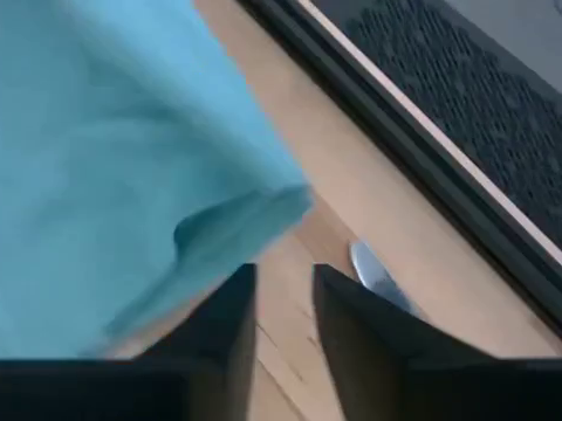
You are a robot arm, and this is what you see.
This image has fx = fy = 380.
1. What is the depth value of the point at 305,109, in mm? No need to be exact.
248 millimeters.
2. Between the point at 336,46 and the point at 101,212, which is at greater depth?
The point at 336,46.
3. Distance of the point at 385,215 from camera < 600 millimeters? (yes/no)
Yes.
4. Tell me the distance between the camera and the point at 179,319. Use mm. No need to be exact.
199 millimeters.
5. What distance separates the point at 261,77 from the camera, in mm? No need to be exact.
250 millimeters.
